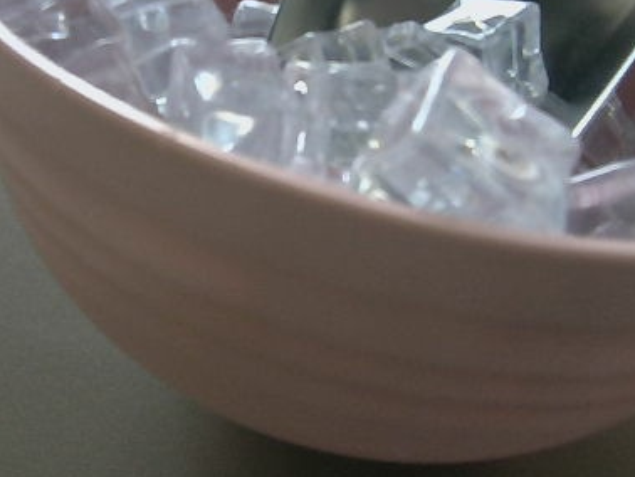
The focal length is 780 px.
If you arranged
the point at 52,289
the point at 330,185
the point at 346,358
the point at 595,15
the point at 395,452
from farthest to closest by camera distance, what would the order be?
1. the point at 52,289
2. the point at 595,15
3. the point at 395,452
4. the point at 346,358
5. the point at 330,185

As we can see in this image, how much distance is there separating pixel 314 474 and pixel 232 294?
0.378 feet

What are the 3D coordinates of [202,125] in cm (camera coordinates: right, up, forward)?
(-2.2, 2.2, 14.7)

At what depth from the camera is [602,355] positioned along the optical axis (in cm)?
11.5

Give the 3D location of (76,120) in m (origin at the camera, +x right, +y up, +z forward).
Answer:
(-0.034, 0.017, 0.107)

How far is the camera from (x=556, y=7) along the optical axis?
0.210 m

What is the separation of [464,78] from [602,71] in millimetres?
71

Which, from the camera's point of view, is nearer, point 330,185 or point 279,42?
point 330,185

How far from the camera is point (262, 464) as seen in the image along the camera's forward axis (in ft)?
0.714

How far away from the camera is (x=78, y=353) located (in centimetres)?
24.0

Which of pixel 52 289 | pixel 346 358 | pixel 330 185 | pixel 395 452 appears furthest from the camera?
pixel 52 289

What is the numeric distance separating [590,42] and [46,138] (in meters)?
0.145

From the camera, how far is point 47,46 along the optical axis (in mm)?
153

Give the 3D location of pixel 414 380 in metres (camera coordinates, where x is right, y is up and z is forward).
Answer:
(0.014, -0.021, 0.119)

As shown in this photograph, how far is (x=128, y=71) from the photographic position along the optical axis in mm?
158

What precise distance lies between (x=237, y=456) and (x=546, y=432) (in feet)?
0.348

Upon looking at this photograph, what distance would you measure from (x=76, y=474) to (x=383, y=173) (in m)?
0.137

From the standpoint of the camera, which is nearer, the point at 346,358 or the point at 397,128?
the point at 346,358

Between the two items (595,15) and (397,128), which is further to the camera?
(595,15)

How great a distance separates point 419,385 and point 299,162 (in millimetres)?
54

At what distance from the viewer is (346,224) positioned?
0.322ft

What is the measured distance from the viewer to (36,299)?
0.829 feet

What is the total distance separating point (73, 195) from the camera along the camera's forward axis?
0.120 m
